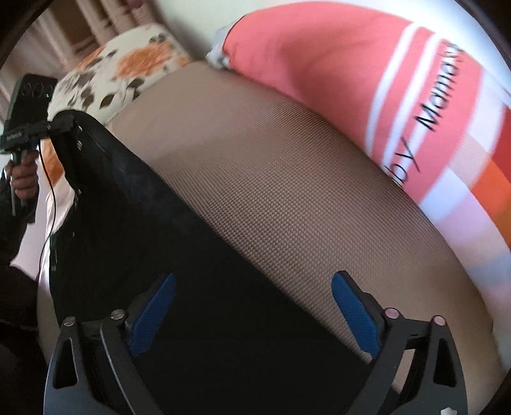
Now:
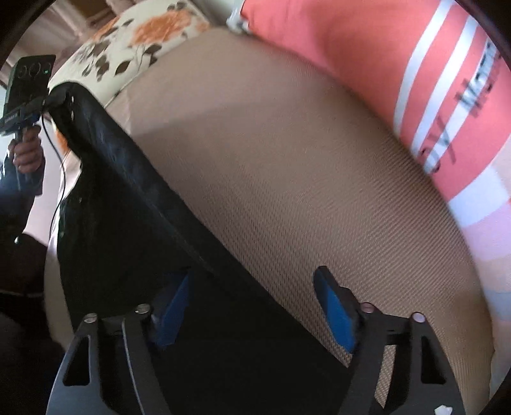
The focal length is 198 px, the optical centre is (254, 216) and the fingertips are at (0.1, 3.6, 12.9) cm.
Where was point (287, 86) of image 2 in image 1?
[267, 117]
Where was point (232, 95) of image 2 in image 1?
[218, 128]
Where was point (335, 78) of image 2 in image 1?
[311, 109]
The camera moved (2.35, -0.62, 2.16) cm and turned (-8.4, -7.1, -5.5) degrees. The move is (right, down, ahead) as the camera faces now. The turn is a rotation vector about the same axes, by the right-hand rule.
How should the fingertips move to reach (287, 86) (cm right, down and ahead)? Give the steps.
Same point in image 1: (267, 117)
Lens distortion: too large to triangulate
Depth by eye ≈ 18.5 cm
Right of the camera ≈ 3.7 cm
Down from the camera ≈ -14.7 cm
From the fingertips = (right, down, depth) − fingertips = (3.7, -14.7, 18.5) − (0.1, 3.6, 12.9) = (3.6, -18.3, 5.6) cm
Would closing now pinch that exact spot? no
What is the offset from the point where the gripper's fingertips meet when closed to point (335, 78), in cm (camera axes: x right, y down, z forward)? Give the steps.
Same point in image 1: (311, 109)
Lens distortion: too large to triangulate
Depth by eye ≈ 16.0 cm
Right of the camera ≈ 8.7 cm
Down from the camera ≈ -14.9 cm
From the fingertips = (right, down, depth) − fingertips = (8.7, -14.9, 16.0) − (0.1, 3.6, 12.9) = (8.6, -18.5, 3.1) cm
Would closing now pinch that exact spot? no
